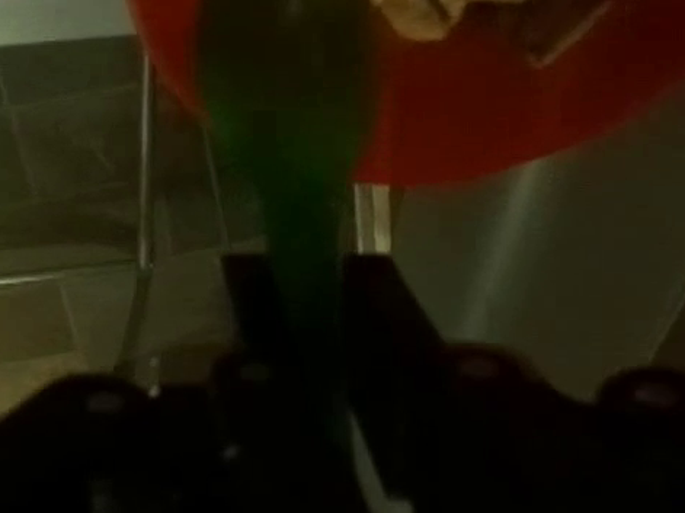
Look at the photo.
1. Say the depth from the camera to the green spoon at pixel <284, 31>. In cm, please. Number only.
17.1
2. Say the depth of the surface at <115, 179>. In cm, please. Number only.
134.4
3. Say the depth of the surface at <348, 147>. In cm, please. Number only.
17.1
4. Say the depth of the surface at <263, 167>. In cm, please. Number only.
16.8
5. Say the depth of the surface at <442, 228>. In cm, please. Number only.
32.1
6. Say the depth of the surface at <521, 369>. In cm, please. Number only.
13.7
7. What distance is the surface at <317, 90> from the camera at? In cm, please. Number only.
17.0
